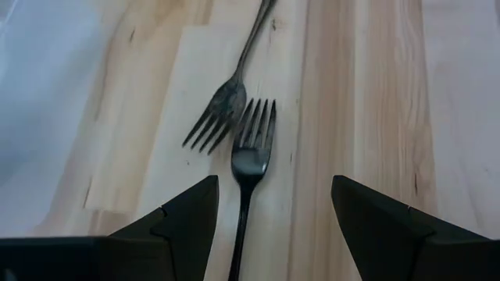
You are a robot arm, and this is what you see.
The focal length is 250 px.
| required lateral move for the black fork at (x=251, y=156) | left |
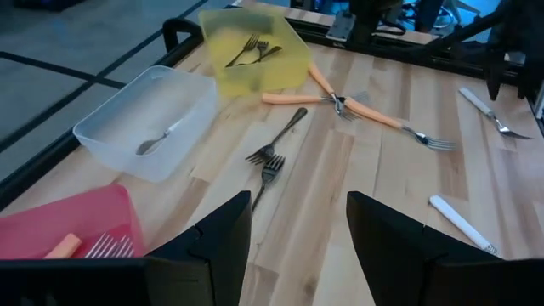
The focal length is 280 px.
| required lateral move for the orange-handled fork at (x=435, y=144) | right |
